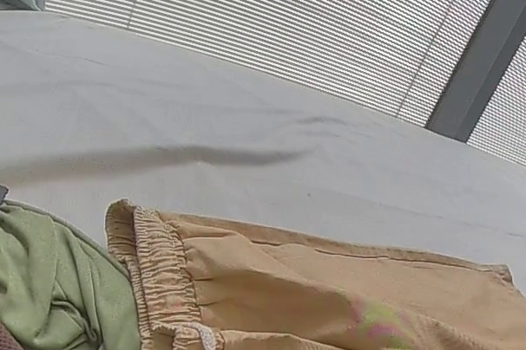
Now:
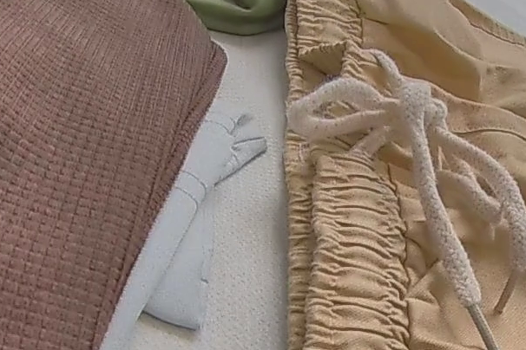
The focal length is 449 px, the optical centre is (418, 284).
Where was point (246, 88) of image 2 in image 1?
out of view
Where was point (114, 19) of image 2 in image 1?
out of view
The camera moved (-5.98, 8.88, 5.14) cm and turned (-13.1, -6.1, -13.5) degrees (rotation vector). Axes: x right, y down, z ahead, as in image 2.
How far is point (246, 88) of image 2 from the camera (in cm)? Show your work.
In image 1: out of view, so can't triangulate
Estimated depth ≈ 16.7 cm
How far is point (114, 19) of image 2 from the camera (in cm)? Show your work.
In image 1: out of view, so can't triangulate
Estimated depth ≈ 11.6 cm
